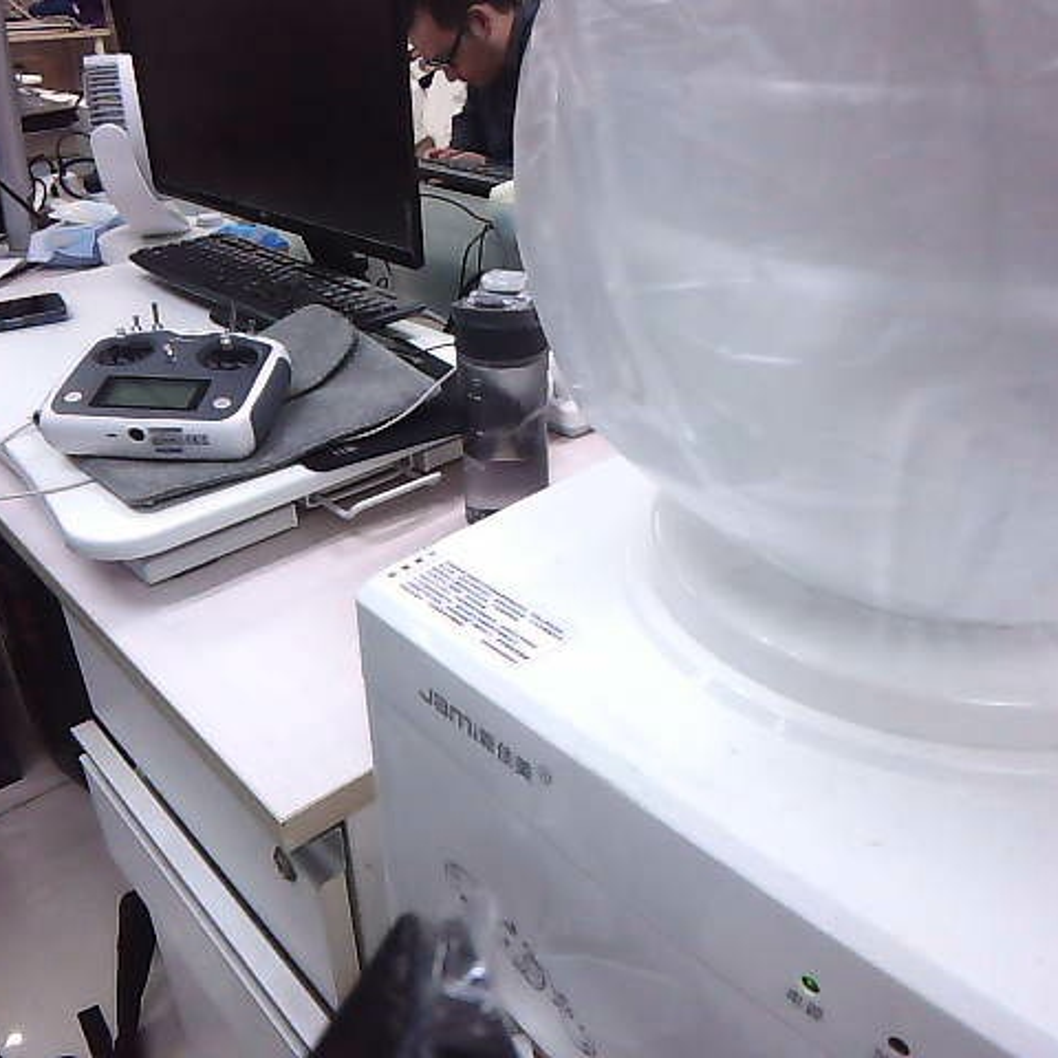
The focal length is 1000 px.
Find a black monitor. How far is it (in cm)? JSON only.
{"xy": [272, 115], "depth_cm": 106.8}
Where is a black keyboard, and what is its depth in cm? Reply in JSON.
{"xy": [256, 272], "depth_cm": 120.1}
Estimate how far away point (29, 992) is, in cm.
134.5
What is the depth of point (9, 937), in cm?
142.4
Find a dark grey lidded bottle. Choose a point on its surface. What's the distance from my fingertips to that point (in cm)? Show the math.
Where the fingertips would meet: pixel (421, 916), depth ≈ 9.6 cm
Dark grey lidded bottle: pixel (505, 391), depth ≈ 75.2 cm
Ahead = object depth − fingertip depth = 75.2 − 9.6 = 65.6 cm
Right of the fingertips ≈ 0.2 cm
Down from the fingertips ≈ -13.8 cm
Distance = √(ahead² + right² + down²) = √(65.6² + 0.2² + (-13.8)²) = 67.0 cm
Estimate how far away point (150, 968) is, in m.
1.296
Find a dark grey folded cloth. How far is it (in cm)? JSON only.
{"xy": [307, 386], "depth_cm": 88.9}
